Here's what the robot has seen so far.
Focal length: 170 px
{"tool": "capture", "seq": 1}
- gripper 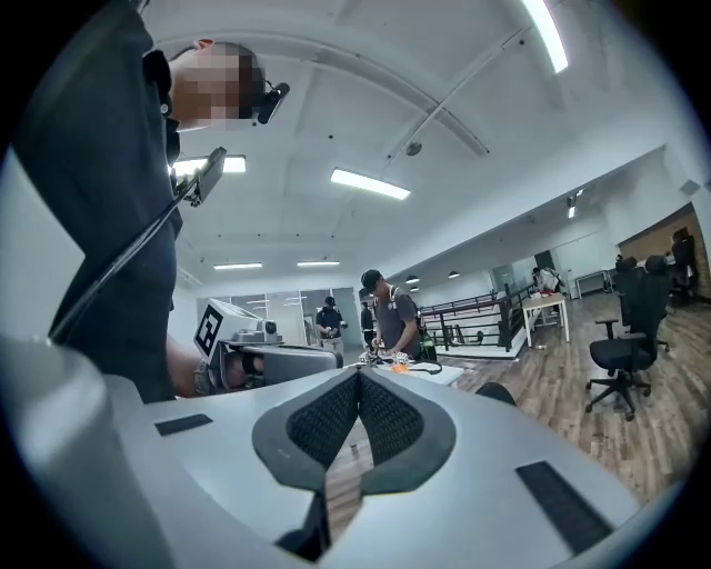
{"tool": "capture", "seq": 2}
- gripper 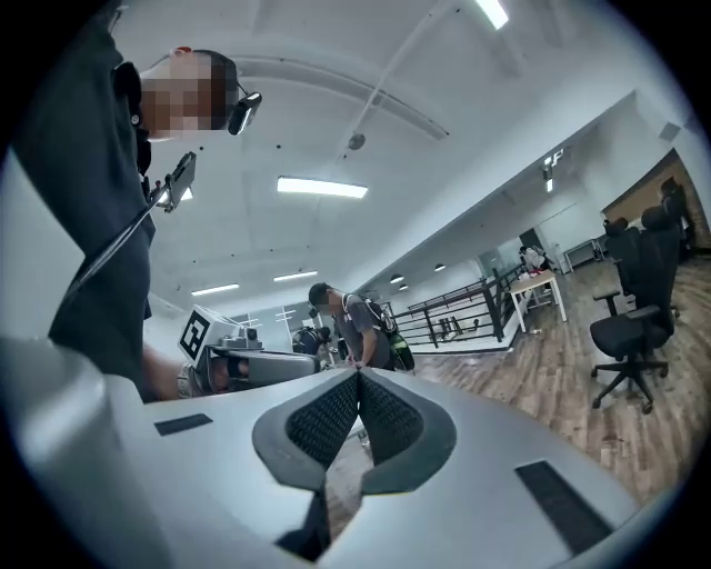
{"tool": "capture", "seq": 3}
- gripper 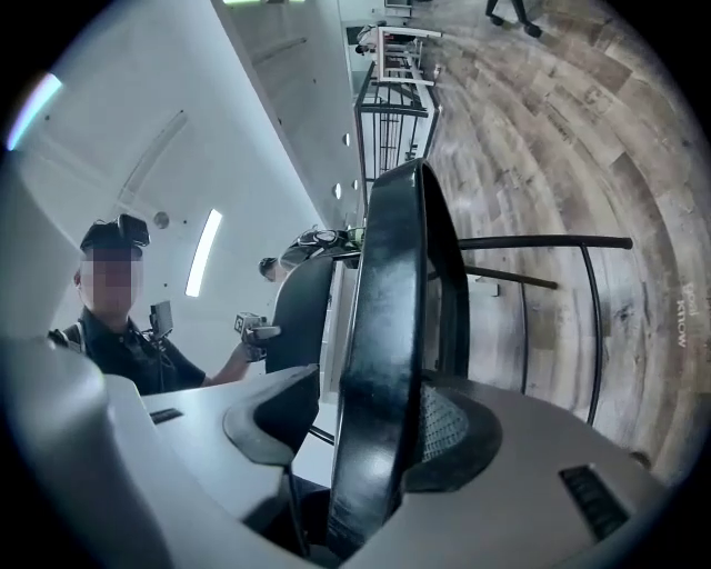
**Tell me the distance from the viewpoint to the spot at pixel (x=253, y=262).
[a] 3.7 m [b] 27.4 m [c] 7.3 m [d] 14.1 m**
[a] 3.7 m

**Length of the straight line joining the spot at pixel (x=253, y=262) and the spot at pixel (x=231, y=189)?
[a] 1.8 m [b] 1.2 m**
[a] 1.8 m

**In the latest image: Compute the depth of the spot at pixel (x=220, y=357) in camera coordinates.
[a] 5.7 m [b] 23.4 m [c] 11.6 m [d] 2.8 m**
[d] 2.8 m

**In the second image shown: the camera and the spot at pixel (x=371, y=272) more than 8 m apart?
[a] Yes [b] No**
[b] No

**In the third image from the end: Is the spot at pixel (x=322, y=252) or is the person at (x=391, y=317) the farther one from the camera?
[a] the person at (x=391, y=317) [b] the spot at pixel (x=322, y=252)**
[b] the spot at pixel (x=322, y=252)

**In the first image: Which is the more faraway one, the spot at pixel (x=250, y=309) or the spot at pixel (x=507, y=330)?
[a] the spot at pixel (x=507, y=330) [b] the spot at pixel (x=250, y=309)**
[b] the spot at pixel (x=250, y=309)

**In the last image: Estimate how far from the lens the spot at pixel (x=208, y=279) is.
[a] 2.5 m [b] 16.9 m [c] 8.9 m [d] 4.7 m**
[a] 2.5 m

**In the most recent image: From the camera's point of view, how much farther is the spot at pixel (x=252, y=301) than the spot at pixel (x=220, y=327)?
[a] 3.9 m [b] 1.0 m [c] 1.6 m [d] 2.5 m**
[b] 1.0 m

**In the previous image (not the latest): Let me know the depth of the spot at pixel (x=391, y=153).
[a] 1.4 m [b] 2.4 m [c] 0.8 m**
[b] 2.4 m

